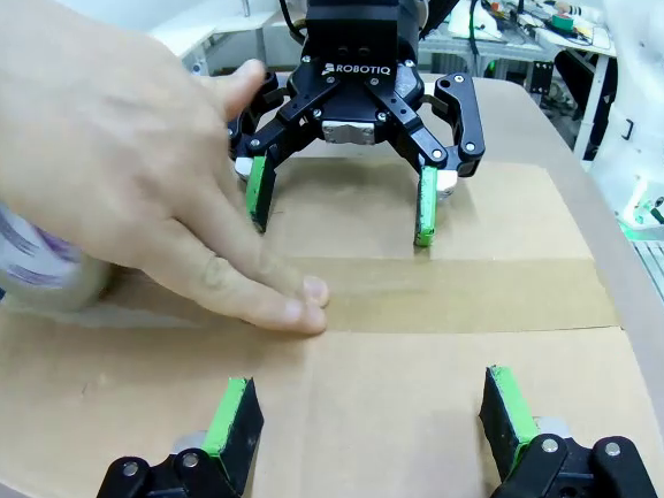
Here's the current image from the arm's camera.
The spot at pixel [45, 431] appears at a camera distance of 13.6 centimetres.
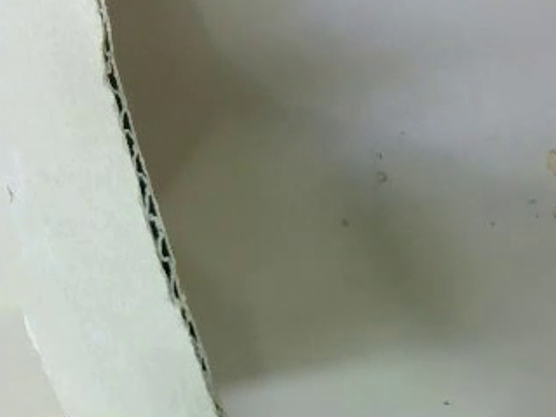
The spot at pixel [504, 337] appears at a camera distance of 27.7 centimetres.
